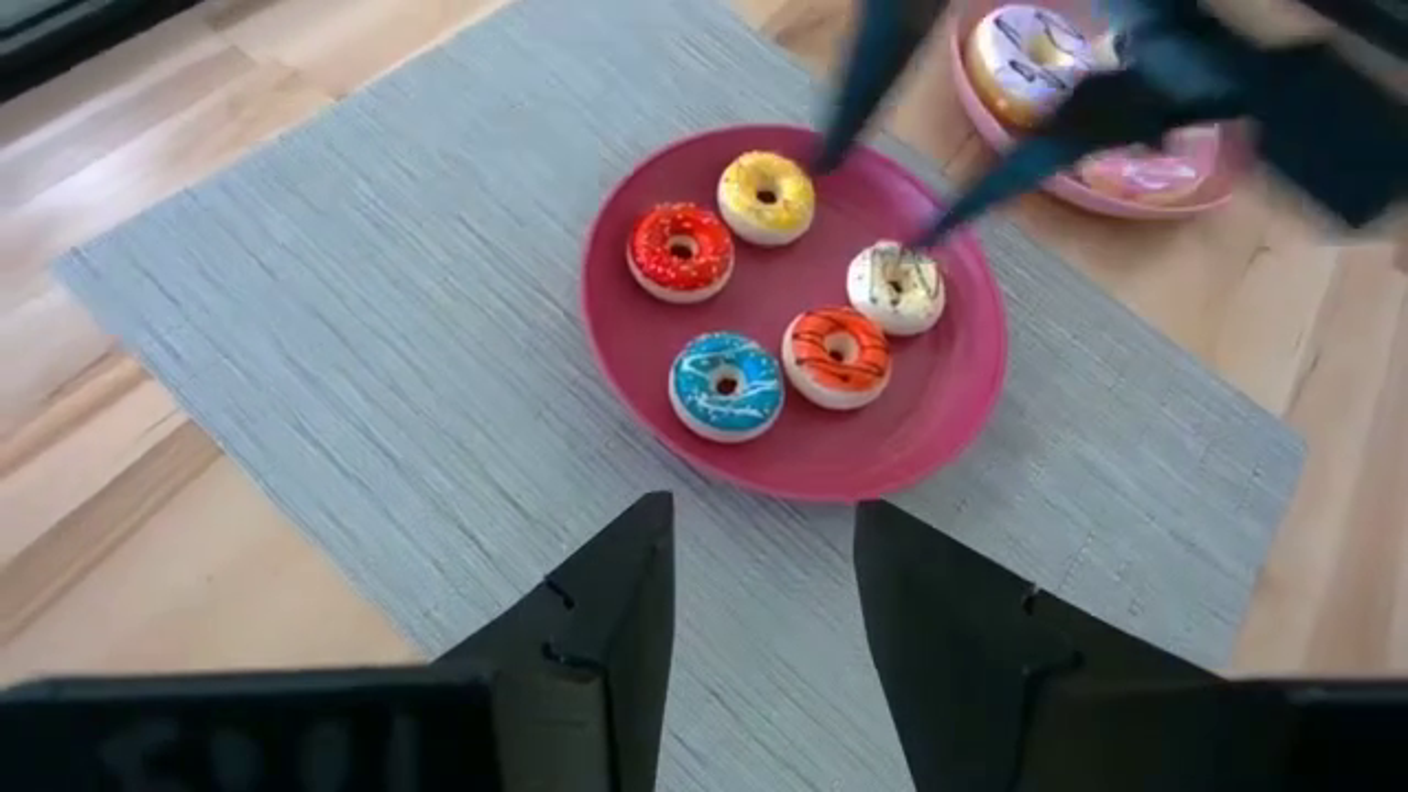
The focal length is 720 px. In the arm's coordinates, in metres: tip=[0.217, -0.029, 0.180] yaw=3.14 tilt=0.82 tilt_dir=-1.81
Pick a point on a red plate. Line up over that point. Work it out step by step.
Red plate: pixel (936, 430)
Going straight down, the gripper lands at: (618, 660)
Offset right in the image ≈ 0.138 m
Offset up in the image ≈ 0.101 m
Image right, in the arm's axes = (cos(yaw), sin(yaw)) = (cos(3.14), sin(3.14)) = (-1.000, 0.002)
Image up, in the arm's axes = (-sin(yaw), cos(yaw)) = (-0.002, -1.000)
Move = offset right * image right + offset up * image up = 0.138 * (-1.000, 0.002) + 0.101 * (-0.002, -1.000) = (-0.138, -0.101) m
Target = tip + move = (0.217, -0.029) + (-0.138, -0.101) = (0.079, -0.130) m
Length of the move = sqrt((-0.138)^2 + (-0.101)^2) = 0.171 m
Lined up already (within 0.02 m)? 0.171 >= 0.02, so no
